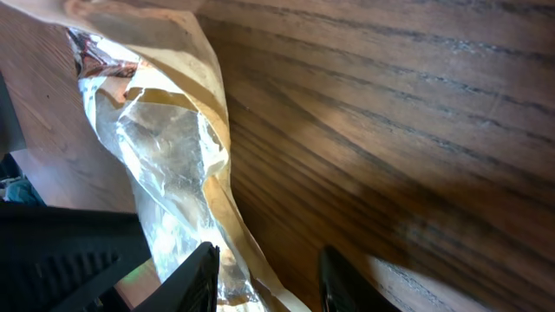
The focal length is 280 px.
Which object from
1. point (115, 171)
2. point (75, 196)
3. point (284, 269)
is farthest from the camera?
point (75, 196)

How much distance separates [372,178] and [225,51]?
2.83 inches

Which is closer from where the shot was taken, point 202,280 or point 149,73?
point 202,280

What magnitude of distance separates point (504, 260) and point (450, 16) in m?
0.061

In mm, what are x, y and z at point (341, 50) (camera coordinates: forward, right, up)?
(80, 19, 30)

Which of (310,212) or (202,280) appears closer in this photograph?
(202,280)

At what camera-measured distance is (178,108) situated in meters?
0.109

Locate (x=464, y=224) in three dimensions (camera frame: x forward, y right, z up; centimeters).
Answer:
(7.4, 5.0, -1.8)

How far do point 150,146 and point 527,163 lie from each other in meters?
0.121

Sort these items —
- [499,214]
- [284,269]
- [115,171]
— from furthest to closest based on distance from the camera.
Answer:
[115,171]
[284,269]
[499,214]

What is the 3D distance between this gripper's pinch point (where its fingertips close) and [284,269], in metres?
0.038

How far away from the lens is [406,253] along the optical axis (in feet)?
0.285

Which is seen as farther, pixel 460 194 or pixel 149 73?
pixel 149 73

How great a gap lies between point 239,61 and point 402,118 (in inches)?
2.44

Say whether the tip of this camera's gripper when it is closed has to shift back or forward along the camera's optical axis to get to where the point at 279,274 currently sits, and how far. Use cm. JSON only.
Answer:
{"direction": "forward", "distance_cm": 3.7}

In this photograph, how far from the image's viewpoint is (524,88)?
0.058 metres

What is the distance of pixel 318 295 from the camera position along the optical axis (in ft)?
0.390

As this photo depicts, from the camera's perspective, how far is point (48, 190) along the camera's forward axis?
1.495 ft

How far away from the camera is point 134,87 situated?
0.377 feet

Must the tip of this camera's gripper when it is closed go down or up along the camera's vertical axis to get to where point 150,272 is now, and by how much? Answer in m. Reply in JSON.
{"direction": "down", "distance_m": 0.073}

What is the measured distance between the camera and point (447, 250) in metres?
0.079

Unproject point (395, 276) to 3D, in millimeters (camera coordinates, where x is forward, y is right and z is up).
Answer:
(92, 40, -40)

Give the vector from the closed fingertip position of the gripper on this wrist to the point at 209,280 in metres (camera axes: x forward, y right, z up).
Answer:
(-0.019, -0.018, 0.001)

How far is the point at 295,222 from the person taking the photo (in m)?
0.114

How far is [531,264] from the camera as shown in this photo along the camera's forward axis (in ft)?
0.220

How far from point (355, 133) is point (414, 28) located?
1.23 inches

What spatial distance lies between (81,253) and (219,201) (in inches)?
3.03
